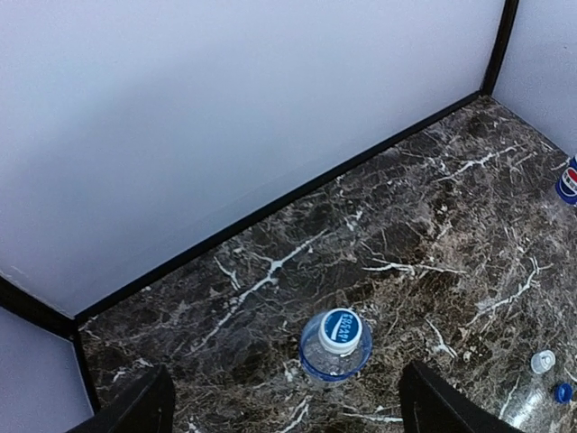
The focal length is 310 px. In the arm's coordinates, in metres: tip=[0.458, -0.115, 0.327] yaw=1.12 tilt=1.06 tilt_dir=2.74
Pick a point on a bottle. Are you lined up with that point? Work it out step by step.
Bottle: at (335, 346)
Where the gripper would land, going straight down: (308, 405)
Gap right in the image: about 0.025 m
Gap up in the image: about 0.036 m
Image right, in the arm's axes = (cos(yaw), sin(yaw)) = (cos(1.12), sin(1.12)) = (0.436, 0.900)
Image up, in the arm's axes = (-sin(yaw), cos(yaw)) = (-0.900, 0.436)
Move = gap right * image right + gap up * image up = 0.025 * (0.436, 0.900) + 0.036 * (-0.900, 0.436) = (-0.021, 0.038) m
New position = tip + move = (0.458, -0.115) + (-0.021, 0.038) = (0.437, -0.077) m
Length of the move = sqrt((-0.021)^2 + 0.038^2) = 0.043 m
Lined up (within 0.02 m)? 0.043 >= 0.02, so no
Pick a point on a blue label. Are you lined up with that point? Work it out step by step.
Blue label: at (341, 325)
Where the gripper would land, going straight down: (308, 405)
Gap right in the image: about 0.029 m
Gap up in the image: about 0.051 m
Image right, in the arm's axes = (cos(yaw), sin(yaw)) = (cos(1.12), sin(1.12)) = (0.436, 0.900)
Image up, in the arm's axes = (-sin(yaw), cos(yaw)) = (-0.900, 0.436)
Move = gap right * image right + gap up * image up = 0.029 * (0.436, 0.900) + 0.051 * (-0.900, 0.436) = (-0.033, 0.048) m
New position = tip + move = (0.458, -0.115) + (-0.033, 0.048) = (0.425, -0.067) m
Length of the move = sqrt((-0.033)^2 + 0.048^2) = 0.058 m
Lined up (within 0.02 m)? 0.058 >= 0.02, so no
